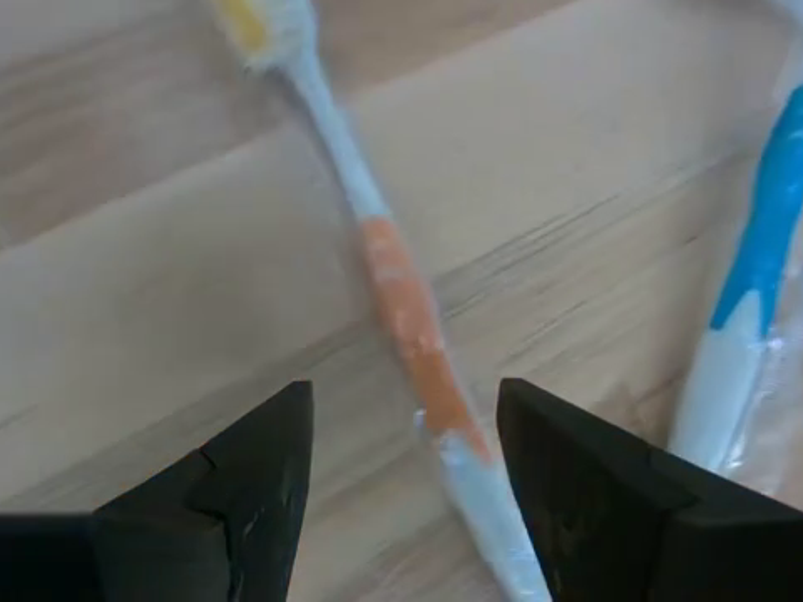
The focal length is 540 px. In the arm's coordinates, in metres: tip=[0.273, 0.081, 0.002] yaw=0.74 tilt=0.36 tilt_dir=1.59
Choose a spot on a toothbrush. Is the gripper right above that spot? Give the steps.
Toothbrush: pixel (271, 30)
Going straight down, the gripper lands at: (391, 384)
Error right in the image ~ -0.026 m
Error up in the image ~ 0.074 m
Image right, in the arm's axes = (cos(yaw), sin(yaw)) = (cos(0.74), sin(0.74)) = (0.738, 0.674)
Image up, in the arm's axes = (-sin(yaw), cos(yaw)) = (-0.674, 0.738)
Move = error right * image right + error up * image up = -0.026 * (0.738, 0.674) + 0.074 * (-0.674, 0.738) = (-0.069, 0.037) m
Target = tip + move = (0.273, 0.081) + (-0.069, 0.037) = (0.204, 0.118) m
Length of the move = sqrt((-0.069)**2 + 0.037**2) = 0.078 m
Lined up (within 0.02 m)? 0.078 >= 0.02, so no
